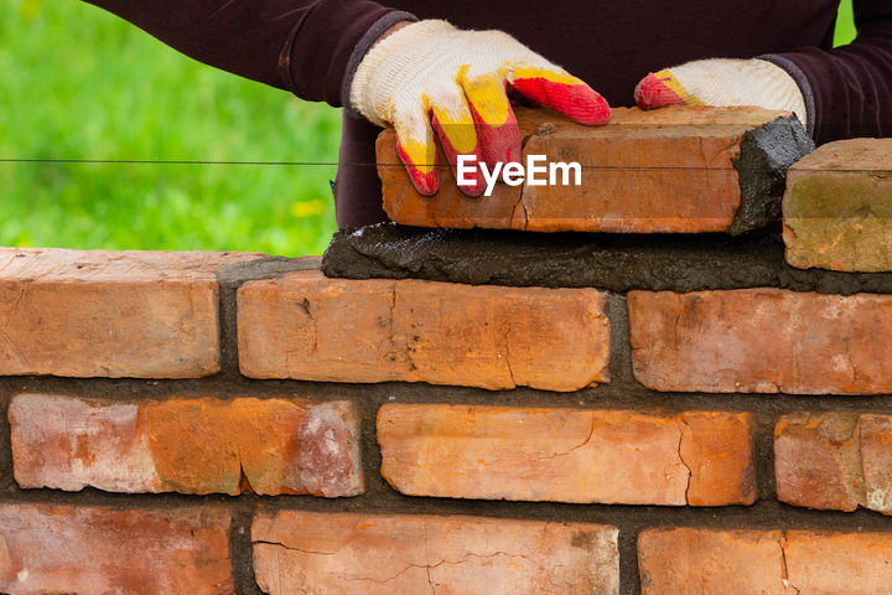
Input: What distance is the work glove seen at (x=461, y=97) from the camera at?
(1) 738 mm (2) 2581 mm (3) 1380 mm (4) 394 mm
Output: (3) 1380 mm
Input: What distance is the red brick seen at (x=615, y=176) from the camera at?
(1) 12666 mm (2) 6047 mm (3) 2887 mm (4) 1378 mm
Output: (4) 1378 mm
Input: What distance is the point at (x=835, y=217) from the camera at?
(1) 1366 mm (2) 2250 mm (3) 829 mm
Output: (1) 1366 mm
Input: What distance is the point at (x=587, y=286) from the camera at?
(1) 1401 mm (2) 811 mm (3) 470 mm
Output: (1) 1401 mm
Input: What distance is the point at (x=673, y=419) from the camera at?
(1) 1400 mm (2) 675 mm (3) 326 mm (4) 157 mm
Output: (1) 1400 mm
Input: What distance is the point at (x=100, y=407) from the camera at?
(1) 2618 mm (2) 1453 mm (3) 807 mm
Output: (2) 1453 mm
